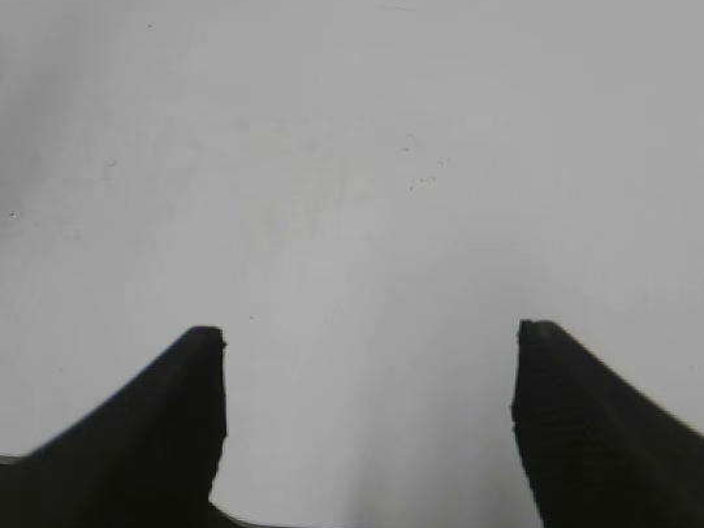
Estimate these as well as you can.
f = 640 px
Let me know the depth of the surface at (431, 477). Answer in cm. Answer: about 33.5 cm
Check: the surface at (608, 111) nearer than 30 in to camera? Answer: yes
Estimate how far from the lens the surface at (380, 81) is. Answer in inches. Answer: about 20.3 in
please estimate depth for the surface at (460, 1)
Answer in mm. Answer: about 571 mm
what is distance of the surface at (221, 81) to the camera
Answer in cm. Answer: about 52.6 cm
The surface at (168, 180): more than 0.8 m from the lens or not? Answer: no
